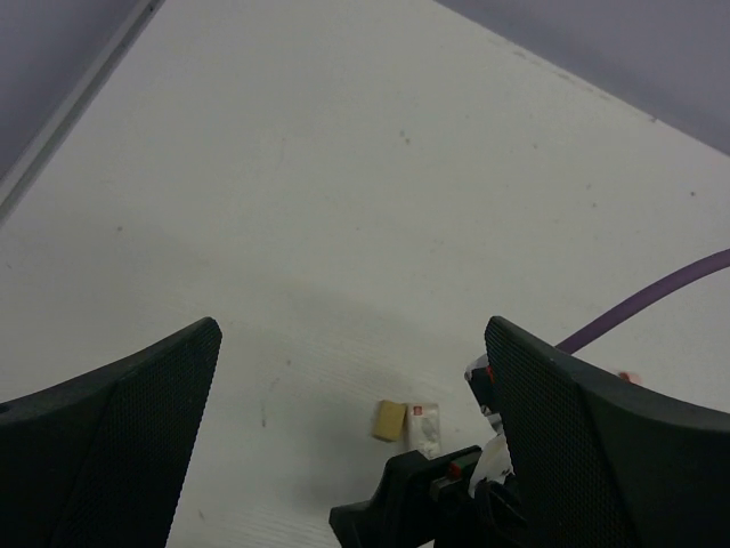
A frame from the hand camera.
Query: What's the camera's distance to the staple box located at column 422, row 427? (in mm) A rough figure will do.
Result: The camera is 402 mm from the staple box located at column 422, row 427.
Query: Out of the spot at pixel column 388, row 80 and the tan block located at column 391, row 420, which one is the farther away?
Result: The spot at pixel column 388, row 80.
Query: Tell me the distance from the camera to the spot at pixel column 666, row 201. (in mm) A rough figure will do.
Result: I'd estimate 616 mm.
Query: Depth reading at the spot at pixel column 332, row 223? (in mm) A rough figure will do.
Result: Maybe 458 mm.
